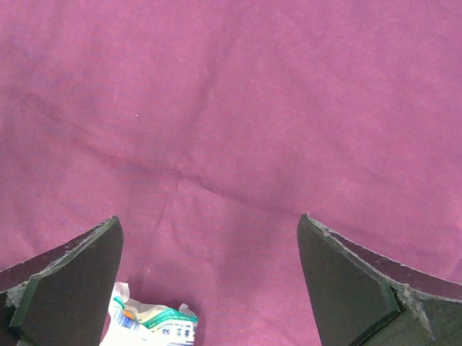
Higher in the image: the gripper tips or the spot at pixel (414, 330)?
The gripper tips.
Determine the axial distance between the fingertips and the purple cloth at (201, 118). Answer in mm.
Around 130 mm.
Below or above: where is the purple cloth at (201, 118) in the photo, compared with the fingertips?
Above.
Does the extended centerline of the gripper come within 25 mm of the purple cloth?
No.
